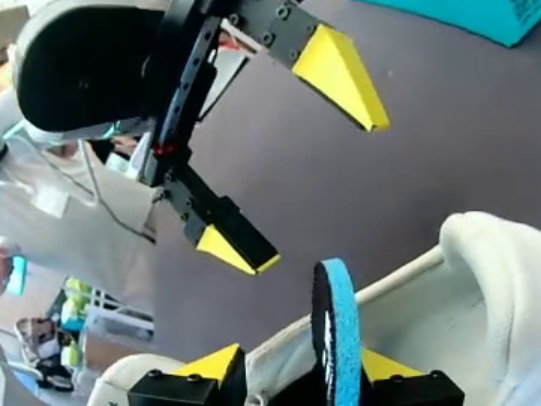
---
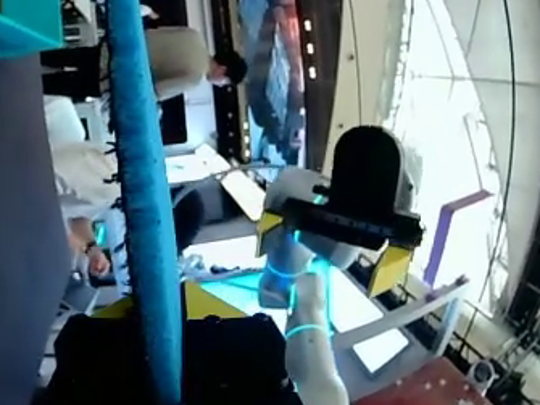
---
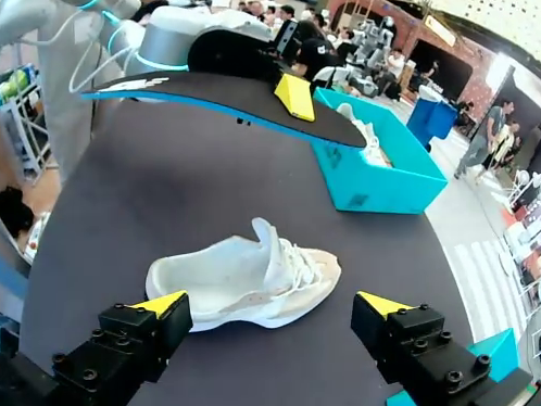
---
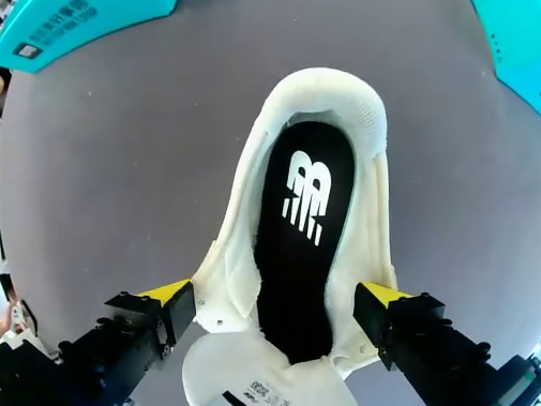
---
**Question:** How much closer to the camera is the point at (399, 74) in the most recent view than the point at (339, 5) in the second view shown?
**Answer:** 203.6 in

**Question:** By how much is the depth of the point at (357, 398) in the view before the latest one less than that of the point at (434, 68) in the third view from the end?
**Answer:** 168.0 in

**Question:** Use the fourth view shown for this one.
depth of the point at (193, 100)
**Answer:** about 7.1 in

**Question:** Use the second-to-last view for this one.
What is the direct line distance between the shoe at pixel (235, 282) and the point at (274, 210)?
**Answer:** about 7.9 in

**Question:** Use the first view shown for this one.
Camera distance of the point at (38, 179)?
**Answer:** about 29.7 in

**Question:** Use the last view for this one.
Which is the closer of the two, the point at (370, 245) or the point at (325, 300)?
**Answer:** the point at (370, 245)

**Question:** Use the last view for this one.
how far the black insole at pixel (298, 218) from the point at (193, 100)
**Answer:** about 5.5 in

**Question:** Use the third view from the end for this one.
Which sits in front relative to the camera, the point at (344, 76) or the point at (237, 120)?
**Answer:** the point at (344, 76)

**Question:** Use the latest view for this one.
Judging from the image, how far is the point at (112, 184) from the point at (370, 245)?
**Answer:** about 9.5 in

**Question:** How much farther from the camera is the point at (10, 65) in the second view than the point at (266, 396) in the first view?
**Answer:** 15.5 in

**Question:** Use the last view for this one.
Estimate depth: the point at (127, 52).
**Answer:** about 6.9 in

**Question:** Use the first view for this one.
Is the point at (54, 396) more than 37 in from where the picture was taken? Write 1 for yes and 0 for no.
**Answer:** 1

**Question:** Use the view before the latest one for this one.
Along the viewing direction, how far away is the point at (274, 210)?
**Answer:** about 18.1 in

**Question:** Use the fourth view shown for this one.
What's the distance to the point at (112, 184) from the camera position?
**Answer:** about 7.8 in

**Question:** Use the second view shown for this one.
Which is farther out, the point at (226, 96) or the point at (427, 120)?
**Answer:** the point at (226, 96)

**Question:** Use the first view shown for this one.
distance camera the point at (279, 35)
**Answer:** about 4.1 in

